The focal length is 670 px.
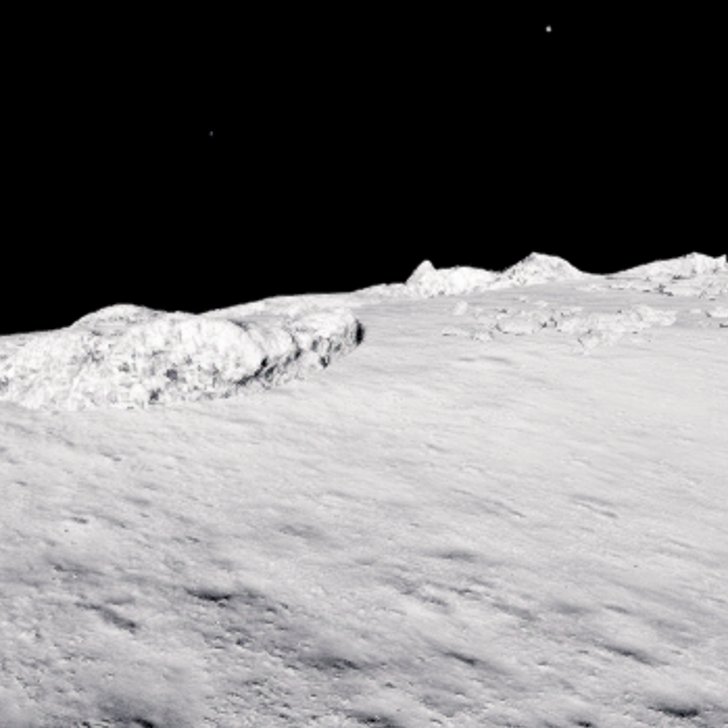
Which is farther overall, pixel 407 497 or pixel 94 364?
pixel 94 364

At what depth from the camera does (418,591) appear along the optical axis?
10143 mm

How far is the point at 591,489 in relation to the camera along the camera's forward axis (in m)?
15.5

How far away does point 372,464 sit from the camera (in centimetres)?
1609

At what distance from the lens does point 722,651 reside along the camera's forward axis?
964cm

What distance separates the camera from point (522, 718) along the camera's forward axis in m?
7.37

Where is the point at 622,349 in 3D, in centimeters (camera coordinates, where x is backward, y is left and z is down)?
(-2639, -911, -34)

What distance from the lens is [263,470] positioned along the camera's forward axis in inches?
592

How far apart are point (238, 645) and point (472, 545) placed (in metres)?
5.44

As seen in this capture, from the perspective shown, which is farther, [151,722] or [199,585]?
[199,585]

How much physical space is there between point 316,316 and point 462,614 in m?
16.3

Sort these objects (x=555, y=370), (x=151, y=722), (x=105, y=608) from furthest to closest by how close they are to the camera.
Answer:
1. (x=555, y=370)
2. (x=105, y=608)
3. (x=151, y=722)

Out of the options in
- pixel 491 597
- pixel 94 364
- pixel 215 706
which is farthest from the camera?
pixel 94 364

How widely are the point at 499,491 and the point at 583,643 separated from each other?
18.8ft

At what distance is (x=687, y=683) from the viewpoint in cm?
874

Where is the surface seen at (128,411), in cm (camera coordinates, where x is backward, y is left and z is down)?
(-1892, 705, 147)

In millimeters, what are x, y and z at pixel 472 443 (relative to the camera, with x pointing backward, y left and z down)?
(-17801, -2652, 2141)

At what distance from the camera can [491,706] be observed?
750 cm

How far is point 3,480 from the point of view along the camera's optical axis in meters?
13.0

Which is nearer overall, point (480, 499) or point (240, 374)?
point (480, 499)

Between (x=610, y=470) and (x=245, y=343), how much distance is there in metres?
10.4

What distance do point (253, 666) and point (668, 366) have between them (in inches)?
825

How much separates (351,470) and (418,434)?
3.19 meters
